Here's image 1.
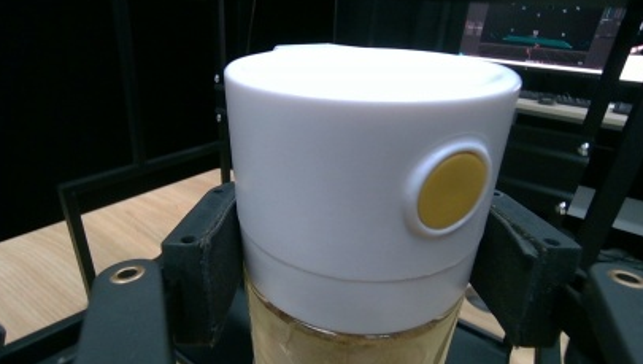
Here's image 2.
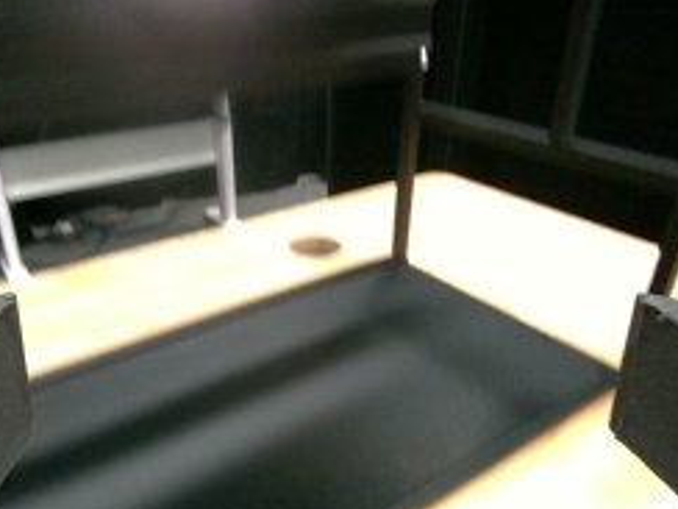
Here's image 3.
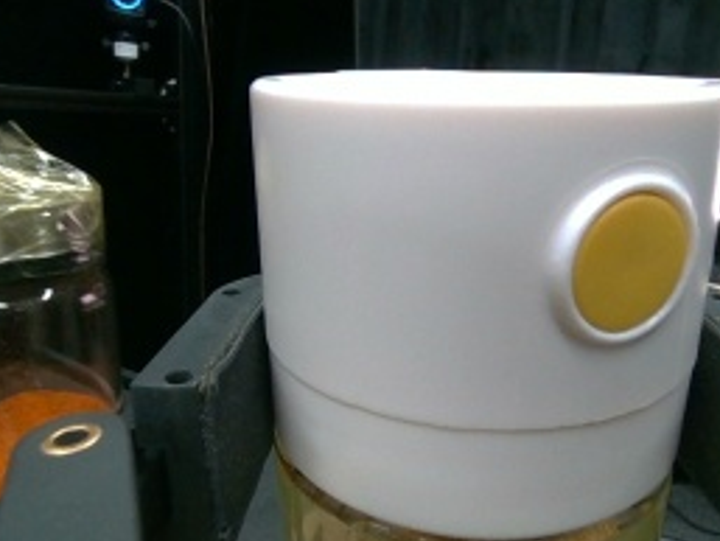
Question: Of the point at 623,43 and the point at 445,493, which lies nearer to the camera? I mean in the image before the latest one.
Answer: the point at 445,493

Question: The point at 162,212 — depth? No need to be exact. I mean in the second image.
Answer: 195 cm

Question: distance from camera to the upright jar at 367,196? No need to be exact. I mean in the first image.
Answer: 6 cm

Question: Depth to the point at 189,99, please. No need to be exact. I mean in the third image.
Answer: 125 cm

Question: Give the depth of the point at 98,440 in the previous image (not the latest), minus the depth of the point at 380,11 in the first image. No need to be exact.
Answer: -145 cm

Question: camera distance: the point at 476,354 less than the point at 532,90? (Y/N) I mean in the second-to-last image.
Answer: Y

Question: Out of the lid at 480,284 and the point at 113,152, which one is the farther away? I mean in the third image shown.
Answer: the point at 113,152

